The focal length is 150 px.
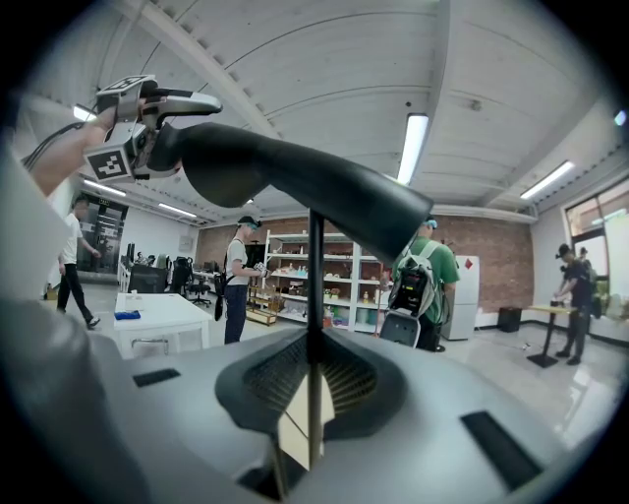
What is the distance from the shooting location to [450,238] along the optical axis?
2.503 m

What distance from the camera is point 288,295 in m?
2.964

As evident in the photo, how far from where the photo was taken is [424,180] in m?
2.179

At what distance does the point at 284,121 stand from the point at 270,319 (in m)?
3.146

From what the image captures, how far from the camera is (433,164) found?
68.98 inches

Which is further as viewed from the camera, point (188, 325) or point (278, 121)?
point (278, 121)

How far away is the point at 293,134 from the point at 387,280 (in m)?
2.383

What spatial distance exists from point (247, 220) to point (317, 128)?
143.7 cm

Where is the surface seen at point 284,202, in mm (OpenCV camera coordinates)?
(-866, -1422, 3660)

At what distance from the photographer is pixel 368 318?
8.450 ft

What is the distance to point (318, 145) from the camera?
70.65 inches

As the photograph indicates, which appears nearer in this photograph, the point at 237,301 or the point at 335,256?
the point at 237,301

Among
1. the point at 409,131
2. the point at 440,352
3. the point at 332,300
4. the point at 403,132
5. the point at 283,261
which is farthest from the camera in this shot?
the point at 283,261

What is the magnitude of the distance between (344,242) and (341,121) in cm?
225.3

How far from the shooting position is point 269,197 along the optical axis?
3410mm

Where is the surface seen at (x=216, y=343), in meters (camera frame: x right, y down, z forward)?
(-1.403, 1.185, 1.658)

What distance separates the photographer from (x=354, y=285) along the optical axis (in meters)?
2.469
